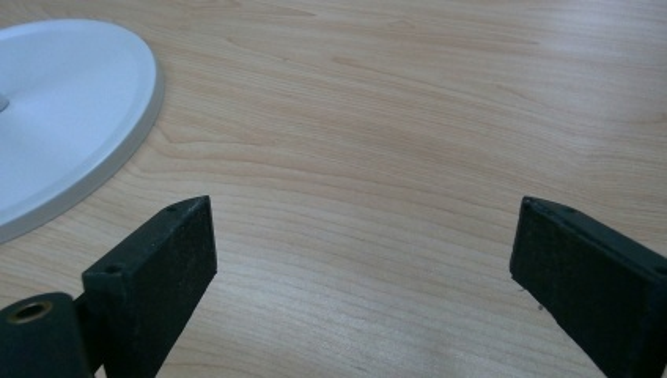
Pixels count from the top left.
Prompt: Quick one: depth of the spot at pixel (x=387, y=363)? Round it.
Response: roughly 5 in

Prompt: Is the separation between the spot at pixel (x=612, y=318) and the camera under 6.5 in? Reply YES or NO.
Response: YES

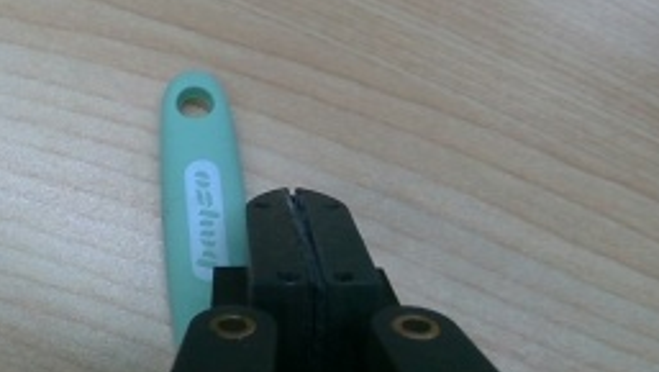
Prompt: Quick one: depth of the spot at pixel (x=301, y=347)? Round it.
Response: roughly 3 in

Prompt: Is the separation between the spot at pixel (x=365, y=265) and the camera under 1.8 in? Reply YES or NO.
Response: NO

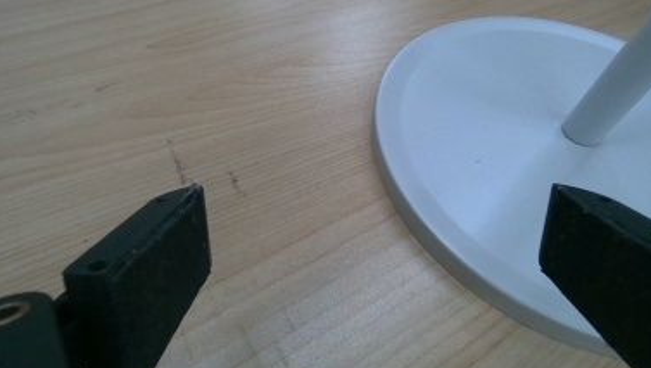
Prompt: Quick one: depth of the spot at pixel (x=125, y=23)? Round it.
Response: roughly 9 in

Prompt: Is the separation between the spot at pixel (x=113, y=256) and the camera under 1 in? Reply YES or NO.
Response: NO

